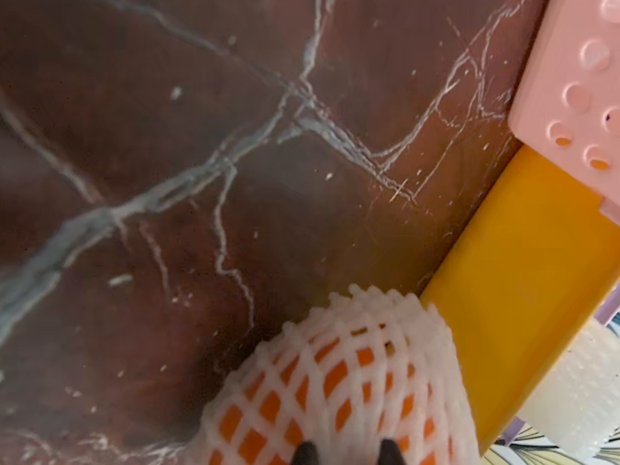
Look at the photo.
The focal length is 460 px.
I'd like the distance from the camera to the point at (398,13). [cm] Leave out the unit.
9.9
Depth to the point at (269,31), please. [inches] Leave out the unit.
3.1
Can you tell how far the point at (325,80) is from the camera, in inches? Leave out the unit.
3.8
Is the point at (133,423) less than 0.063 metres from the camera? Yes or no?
No.
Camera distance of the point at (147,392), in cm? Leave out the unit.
12.1
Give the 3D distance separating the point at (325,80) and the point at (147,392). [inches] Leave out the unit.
3.3
